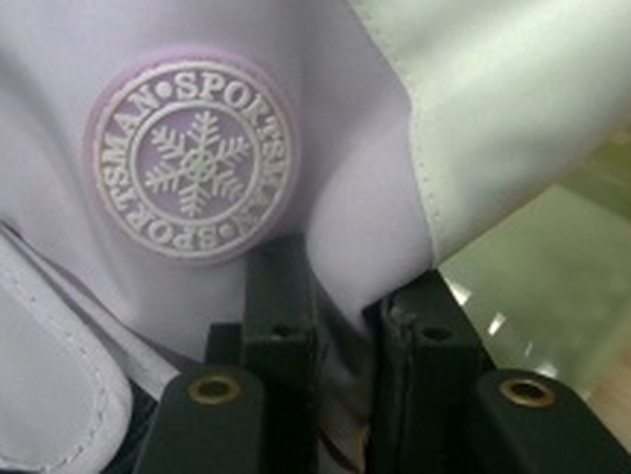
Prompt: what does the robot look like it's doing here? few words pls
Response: Gripping a piece of fabric

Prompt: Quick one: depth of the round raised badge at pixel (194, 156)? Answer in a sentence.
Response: By my estimate, the round raised badge at pixel (194, 156) is 8.3 cm from the camera.

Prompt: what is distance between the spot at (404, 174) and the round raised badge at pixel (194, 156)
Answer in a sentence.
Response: The direct distance between the spot at (404, 174) and the round raised badge at pixel (194, 156) works out to 2.8 cm.

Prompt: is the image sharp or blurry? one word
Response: Blurry

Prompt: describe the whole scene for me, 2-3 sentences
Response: Two dark gripper fingers with brass-coloured fittings are at the bottom of the view, up against pale lilac and whitish fabric. The fabric has a round badge with a snowflake and raised lettering, and a stitched flap sits at the lower left. A blurry greenish surface with a few bright glints shows on the right.

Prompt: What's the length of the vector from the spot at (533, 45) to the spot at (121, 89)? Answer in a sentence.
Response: As the crow flies, the spot at (533, 45) to the spot at (121, 89) is 5.2 cm.

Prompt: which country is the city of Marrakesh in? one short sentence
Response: Marrakesh is in Morocco.

